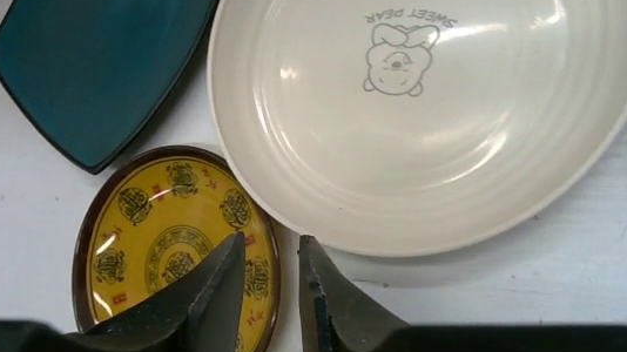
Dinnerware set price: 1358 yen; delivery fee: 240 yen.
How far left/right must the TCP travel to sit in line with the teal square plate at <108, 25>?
Left: 11.7 centimetres.
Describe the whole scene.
Three dishes sit on a white surface: a large cream one with a bear drawing, a round yellow one with a dark rim and ornate markings, and a dark teal one with a pointed corner. Two black gripper fingers reach in from the bottom edge, with the yellow dish partly behind one of them.
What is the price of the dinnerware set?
The dinnerware set costs 1358 yen.
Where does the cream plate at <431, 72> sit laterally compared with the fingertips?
Right: 7.3 centimetres.
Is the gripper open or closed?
Open
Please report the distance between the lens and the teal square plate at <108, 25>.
30.7 centimetres.
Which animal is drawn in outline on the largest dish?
Bear
